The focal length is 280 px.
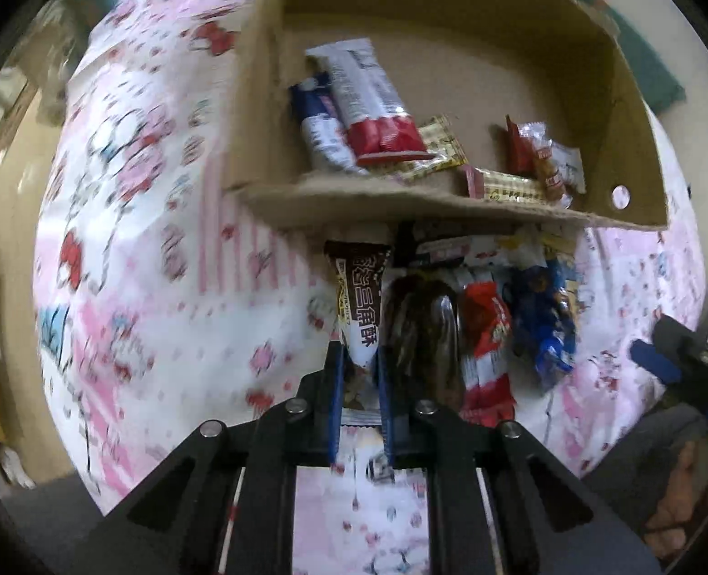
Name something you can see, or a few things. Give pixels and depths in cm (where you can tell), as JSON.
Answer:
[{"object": "brown-and-white wrapped wafer snack", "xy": [359, 304], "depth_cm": 11.6}, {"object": "open brown cardboard box", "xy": [638, 141]}]

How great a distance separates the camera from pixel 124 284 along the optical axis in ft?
0.388

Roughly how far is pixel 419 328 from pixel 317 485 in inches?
4.11

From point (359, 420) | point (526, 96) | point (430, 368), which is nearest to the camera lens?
point (359, 420)

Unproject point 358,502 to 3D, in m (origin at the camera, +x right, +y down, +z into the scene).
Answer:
(0.002, 0.123, 0.126)

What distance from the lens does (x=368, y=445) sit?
0.448ft

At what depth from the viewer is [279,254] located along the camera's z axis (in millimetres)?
144

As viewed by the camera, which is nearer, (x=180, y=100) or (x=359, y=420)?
(x=359, y=420)

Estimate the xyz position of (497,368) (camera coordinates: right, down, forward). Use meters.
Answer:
(0.084, 0.048, 0.144)

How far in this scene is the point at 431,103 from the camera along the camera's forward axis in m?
0.156

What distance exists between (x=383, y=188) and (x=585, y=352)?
237mm

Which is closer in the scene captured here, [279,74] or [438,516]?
[438,516]

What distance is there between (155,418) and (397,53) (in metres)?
0.284

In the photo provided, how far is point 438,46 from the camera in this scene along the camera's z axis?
5.98 inches

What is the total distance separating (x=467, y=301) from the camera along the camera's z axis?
0.136 metres

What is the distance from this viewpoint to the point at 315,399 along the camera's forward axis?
3.25 inches

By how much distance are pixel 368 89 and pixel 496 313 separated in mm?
140

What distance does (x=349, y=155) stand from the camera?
0.127m
